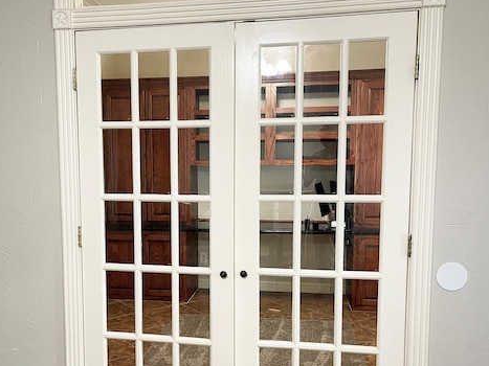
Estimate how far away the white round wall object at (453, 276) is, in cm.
209.4
